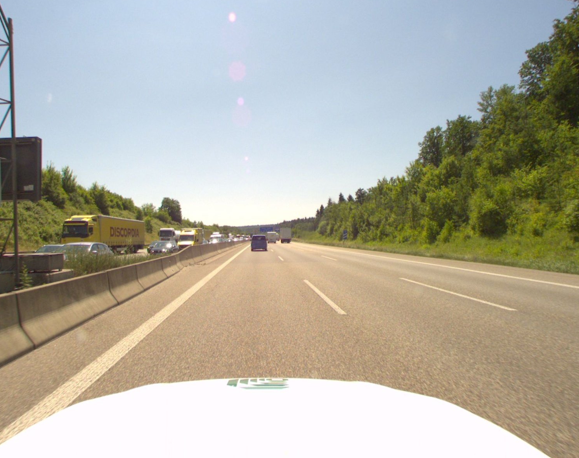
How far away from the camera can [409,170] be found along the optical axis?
5960cm

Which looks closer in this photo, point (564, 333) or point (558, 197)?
point (564, 333)

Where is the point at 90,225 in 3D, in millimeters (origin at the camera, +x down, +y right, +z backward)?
(-263, -17917, -31953)

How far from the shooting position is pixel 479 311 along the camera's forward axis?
7737mm

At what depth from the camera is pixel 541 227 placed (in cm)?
2497

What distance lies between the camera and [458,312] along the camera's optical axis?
770cm

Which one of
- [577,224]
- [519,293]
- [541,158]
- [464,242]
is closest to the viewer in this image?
[519,293]

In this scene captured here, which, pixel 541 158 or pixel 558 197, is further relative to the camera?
pixel 541 158

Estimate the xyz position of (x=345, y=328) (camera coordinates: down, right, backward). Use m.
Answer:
(1.60, 0.88, -6.20)

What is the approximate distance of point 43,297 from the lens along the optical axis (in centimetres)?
556

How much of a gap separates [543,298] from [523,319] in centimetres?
284

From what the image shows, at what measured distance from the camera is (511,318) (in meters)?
7.15

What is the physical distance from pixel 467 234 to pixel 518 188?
627 cm

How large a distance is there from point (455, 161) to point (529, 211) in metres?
20.6

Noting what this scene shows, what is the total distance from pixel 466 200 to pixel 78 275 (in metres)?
36.9

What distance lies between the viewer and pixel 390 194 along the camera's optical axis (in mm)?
63356

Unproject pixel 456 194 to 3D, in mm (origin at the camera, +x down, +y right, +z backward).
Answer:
(-3266, 15824, -38139)

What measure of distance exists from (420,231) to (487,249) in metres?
15.6

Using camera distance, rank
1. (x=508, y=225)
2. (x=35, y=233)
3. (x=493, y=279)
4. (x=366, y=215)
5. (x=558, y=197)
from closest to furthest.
(x=493, y=279), (x=558, y=197), (x=508, y=225), (x=35, y=233), (x=366, y=215)

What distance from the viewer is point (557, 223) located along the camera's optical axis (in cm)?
2484

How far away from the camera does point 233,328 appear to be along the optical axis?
20.2ft

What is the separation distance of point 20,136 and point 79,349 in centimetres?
389

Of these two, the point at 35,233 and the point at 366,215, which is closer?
the point at 35,233
